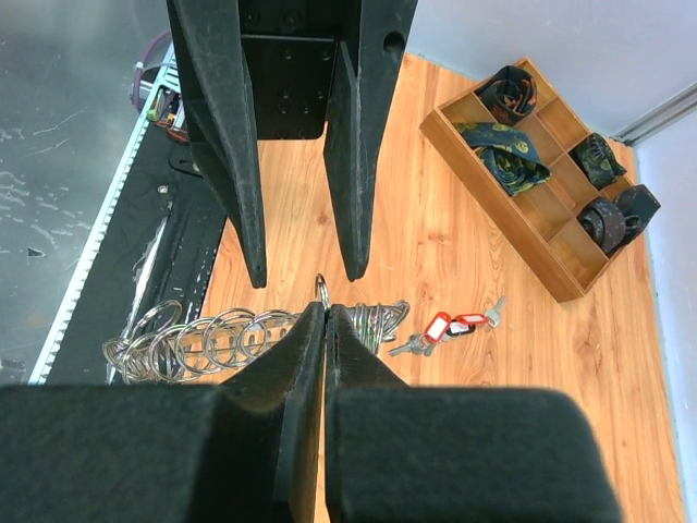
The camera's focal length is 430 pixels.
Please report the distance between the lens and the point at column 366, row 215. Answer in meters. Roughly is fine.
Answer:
0.15 meters
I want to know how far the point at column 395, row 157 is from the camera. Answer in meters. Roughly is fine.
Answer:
0.62 meters
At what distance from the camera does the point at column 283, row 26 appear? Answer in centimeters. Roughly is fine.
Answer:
15 centimeters
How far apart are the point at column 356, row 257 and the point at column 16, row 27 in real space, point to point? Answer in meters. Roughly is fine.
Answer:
0.58 meters
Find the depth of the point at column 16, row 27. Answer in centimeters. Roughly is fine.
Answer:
49 centimeters
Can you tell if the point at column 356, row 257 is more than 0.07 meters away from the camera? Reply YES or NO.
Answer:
YES
